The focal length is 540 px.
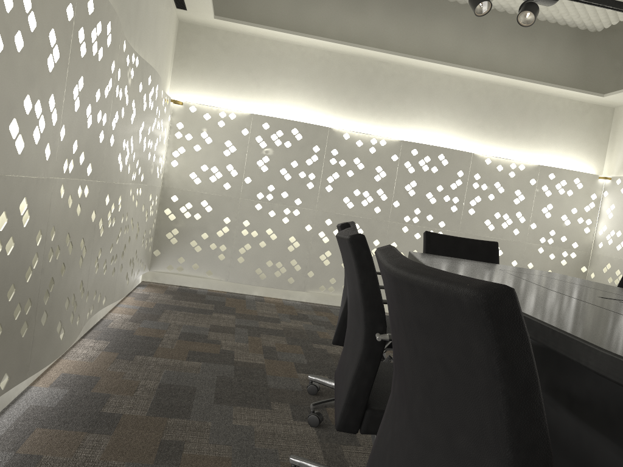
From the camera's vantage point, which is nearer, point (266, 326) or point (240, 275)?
point (266, 326)

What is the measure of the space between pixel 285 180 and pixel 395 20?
5.18 feet

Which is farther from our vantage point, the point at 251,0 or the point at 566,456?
the point at 251,0

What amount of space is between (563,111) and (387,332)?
3.49 m

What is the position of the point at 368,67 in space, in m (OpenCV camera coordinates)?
(0.46, -1.34, 4.33)

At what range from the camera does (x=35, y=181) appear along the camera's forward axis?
4.92 feet

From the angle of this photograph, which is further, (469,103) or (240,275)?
(469,103)

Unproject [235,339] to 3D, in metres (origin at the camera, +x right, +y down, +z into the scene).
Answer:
(-0.42, 0.58, 2.98)

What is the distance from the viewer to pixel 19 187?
139cm

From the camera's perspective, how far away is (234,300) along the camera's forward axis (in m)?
4.02

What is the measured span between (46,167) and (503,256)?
12.2ft

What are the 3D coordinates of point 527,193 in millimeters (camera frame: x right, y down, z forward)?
(1784, -329, 4450)

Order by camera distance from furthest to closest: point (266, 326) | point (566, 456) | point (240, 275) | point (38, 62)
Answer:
point (240, 275), point (266, 326), point (38, 62), point (566, 456)

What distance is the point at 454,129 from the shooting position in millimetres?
4469

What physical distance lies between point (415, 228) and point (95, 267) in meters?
2.67

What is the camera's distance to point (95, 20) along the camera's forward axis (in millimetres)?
1844

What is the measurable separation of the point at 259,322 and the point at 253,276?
775 millimetres

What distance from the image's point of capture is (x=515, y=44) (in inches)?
177

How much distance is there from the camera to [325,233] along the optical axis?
4.24 meters

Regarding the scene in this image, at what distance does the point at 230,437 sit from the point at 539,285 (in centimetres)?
113

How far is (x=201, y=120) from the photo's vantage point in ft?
13.4

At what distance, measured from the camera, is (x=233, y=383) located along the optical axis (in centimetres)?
229

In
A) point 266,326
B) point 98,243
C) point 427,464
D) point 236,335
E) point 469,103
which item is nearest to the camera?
point 427,464
